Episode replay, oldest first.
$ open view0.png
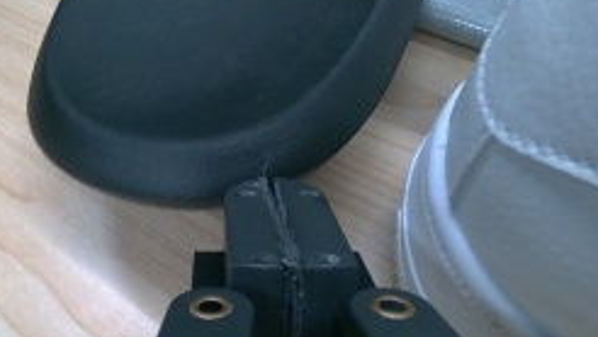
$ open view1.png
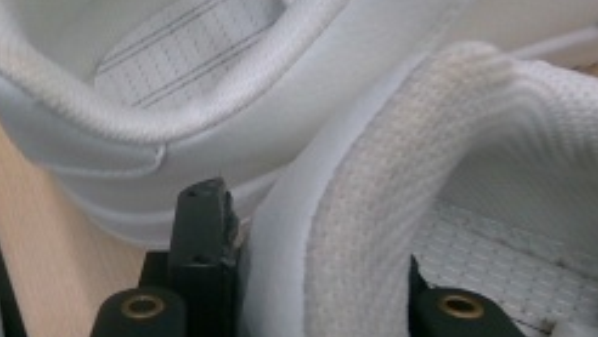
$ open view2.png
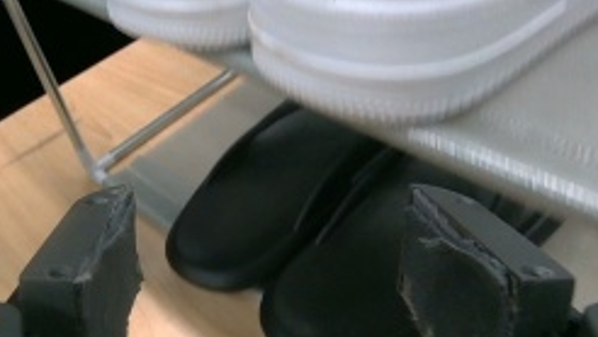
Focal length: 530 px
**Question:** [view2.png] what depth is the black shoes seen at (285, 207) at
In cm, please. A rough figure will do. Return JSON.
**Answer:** {"result_cm": 36}

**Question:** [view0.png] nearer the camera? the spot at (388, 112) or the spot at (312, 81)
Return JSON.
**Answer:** {"result": "spot at (312, 81)"}

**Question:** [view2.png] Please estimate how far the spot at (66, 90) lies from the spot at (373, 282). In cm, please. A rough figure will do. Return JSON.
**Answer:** {"result_cm": 40}

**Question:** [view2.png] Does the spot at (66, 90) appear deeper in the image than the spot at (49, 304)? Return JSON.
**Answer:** {"result": true}

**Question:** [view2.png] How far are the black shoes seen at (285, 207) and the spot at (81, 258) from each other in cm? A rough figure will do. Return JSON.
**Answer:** {"result_cm": 29}

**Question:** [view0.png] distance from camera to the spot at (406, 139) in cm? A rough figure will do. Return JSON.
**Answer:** {"result_cm": 16}

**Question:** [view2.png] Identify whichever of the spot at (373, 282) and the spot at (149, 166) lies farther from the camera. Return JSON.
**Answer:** {"result": "spot at (149, 166)"}

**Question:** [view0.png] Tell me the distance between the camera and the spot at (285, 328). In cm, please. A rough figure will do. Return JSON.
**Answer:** {"result_cm": 8}

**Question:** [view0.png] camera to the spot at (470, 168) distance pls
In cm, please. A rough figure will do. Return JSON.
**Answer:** {"result_cm": 9}

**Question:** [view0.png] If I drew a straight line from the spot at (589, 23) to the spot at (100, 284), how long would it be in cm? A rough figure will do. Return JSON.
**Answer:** {"result_cm": 12}

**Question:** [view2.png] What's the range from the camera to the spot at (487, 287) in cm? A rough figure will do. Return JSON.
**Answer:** {"result_cm": 8}

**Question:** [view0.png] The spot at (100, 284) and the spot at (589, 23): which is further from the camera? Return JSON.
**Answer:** {"result": "spot at (100, 284)"}

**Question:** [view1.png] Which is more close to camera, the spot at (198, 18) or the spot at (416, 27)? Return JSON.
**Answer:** {"result": "spot at (416, 27)"}

